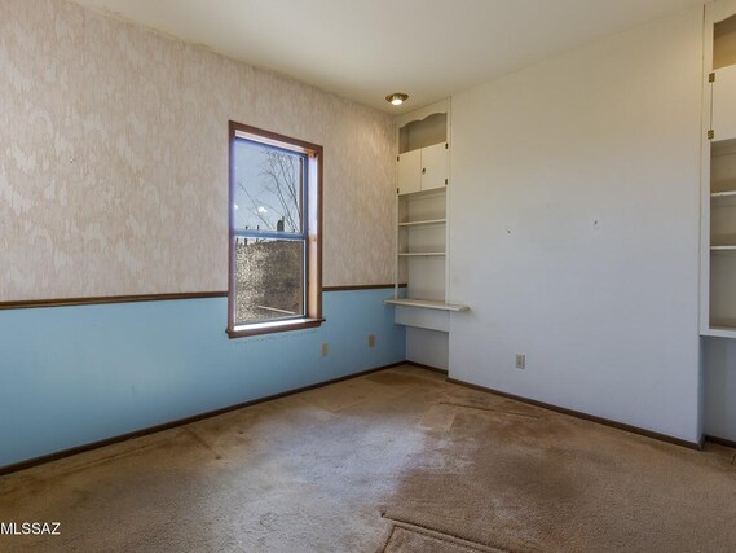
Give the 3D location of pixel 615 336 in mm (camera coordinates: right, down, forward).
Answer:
(1779, 429, 2896)

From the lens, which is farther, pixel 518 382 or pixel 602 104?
pixel 518 382

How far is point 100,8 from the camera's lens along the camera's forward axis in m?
2.43

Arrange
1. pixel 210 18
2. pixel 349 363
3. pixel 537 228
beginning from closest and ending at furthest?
pixel 210 18, pixel 537 228, pixel 349 363

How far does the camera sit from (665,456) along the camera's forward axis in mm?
2461

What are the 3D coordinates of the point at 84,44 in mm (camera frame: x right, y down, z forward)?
(-1736, -1417, 2412)

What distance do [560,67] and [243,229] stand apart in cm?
282

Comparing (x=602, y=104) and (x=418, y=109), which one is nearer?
(x=602, y=104)

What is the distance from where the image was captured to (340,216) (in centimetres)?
390

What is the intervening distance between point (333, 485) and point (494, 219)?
255 cm

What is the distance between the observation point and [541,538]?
172cm

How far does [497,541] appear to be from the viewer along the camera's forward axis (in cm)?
169

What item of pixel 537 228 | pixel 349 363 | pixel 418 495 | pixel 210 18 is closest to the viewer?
pixel 418 495

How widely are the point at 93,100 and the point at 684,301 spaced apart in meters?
3.95

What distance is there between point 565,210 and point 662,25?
1.29m

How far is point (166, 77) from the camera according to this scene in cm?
275

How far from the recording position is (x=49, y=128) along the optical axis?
230 cm

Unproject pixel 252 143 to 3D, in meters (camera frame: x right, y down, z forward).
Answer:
(-0.97, -1.12, 3.34)

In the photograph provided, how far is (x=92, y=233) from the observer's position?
2457 mm

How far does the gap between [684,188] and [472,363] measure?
6.88ft

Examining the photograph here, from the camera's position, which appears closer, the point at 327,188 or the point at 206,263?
the point at 206,263

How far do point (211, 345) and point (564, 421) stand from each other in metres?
2.72

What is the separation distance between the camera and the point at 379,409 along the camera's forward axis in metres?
3.20
